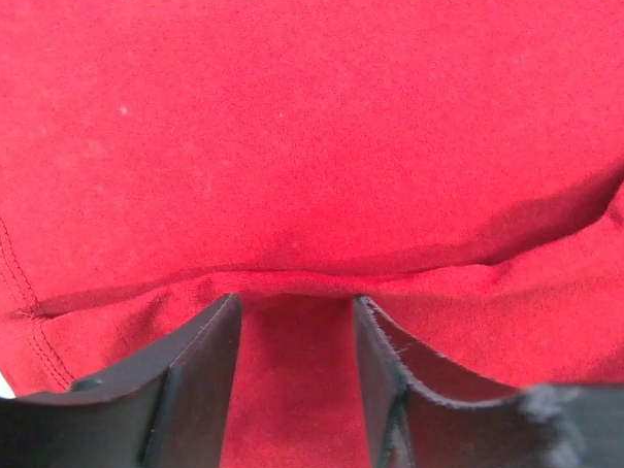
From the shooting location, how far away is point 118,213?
16.7 centimetres

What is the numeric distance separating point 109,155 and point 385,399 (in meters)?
0.143

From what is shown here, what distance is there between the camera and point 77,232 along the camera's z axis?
0.552 feet

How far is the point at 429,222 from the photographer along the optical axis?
0.161 meters

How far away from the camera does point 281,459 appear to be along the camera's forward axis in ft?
0.575

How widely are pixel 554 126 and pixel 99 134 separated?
18.2 cm

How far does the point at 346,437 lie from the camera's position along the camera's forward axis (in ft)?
0.562

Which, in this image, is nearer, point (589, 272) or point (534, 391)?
point (534, 391)

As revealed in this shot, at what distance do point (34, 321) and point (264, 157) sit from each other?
0.401ft

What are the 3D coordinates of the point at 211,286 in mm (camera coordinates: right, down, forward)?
(-41, 21, 165)

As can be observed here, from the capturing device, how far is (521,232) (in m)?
0.160

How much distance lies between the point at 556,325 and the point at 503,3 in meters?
0.128

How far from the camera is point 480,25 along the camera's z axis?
15.3cm

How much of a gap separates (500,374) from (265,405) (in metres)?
0.099

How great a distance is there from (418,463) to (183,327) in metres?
0.071

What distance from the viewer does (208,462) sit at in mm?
103

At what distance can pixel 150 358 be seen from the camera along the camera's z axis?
88 millimetres

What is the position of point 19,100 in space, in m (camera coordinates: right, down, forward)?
(-0.119, -0.054, 0.163)

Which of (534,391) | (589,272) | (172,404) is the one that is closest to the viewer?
(534,391)

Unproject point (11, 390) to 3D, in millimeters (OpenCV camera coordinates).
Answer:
(-130, 68, 174)

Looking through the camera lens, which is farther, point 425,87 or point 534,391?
point 425,87

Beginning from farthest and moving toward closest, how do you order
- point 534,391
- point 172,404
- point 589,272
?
point 589,272, point 172,404, point 534,391

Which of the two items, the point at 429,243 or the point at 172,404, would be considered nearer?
the point at 172,404
